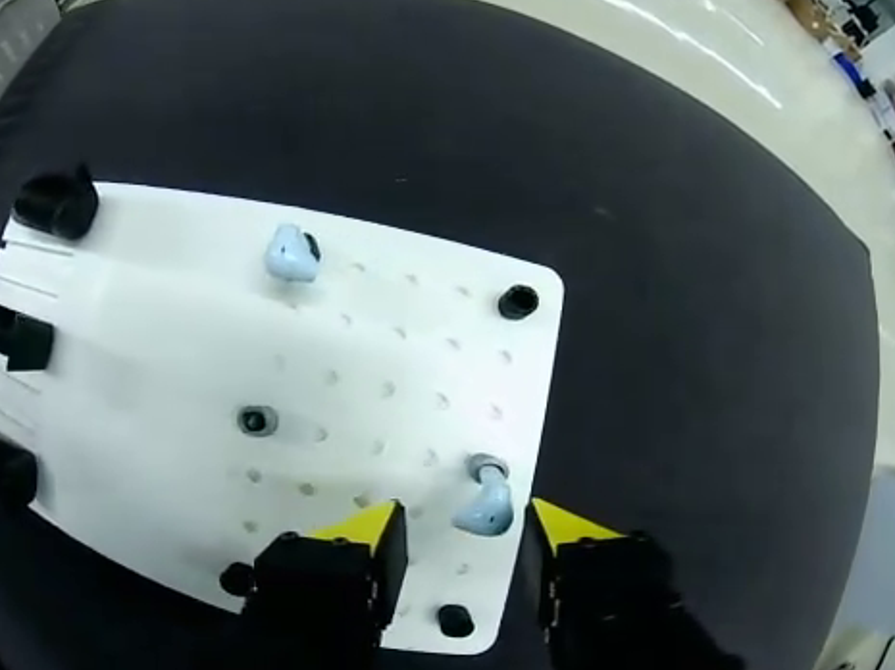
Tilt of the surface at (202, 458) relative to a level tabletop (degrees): 1
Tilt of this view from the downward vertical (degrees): 15
